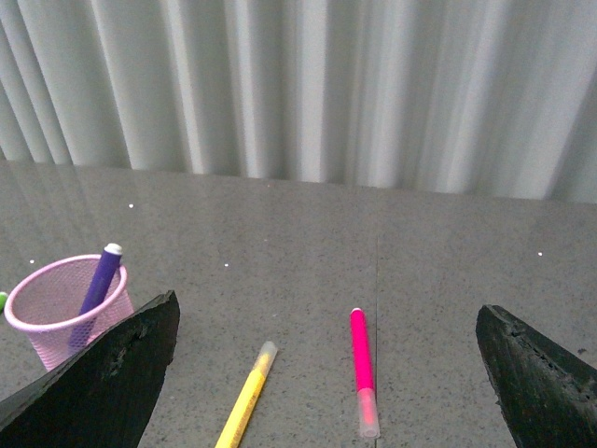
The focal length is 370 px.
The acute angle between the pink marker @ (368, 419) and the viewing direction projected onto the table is 3°.
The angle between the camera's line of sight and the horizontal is 31°.
